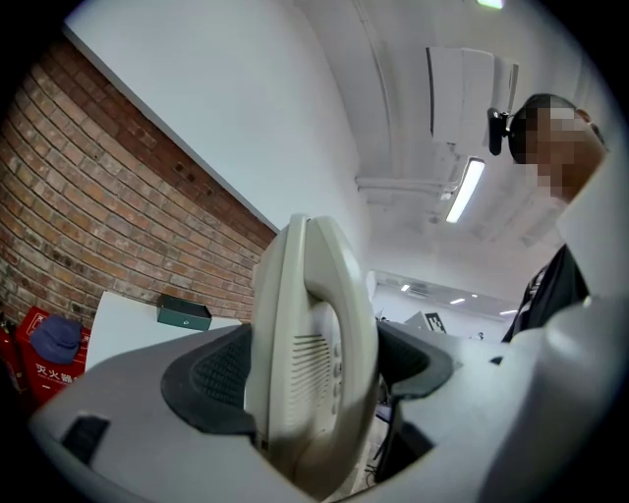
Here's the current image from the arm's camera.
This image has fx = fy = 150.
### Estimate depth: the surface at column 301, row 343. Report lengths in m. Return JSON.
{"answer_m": 0.07}

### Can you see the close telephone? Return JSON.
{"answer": true}

